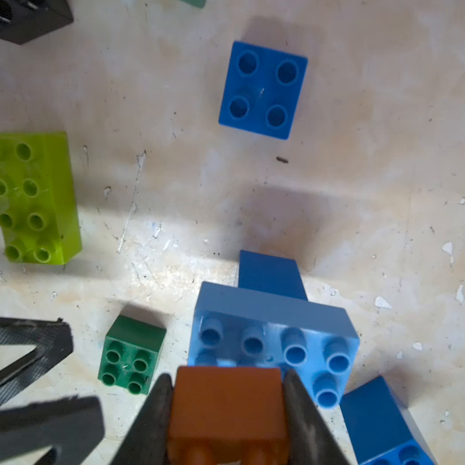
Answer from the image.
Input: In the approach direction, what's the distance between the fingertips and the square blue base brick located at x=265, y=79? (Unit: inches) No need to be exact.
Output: 3
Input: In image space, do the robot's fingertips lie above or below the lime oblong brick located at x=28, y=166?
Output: below
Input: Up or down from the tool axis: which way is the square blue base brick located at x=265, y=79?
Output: up
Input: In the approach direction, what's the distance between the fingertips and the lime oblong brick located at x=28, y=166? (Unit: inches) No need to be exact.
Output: 3
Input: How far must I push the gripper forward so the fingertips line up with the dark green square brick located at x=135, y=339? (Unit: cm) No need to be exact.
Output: 6
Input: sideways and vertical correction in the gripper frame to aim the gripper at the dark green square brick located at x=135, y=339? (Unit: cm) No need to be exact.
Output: left: 5, down: 5
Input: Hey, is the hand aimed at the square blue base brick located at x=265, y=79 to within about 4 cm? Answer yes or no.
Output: no
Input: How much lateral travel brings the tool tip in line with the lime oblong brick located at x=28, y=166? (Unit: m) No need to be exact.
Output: left: 0.10
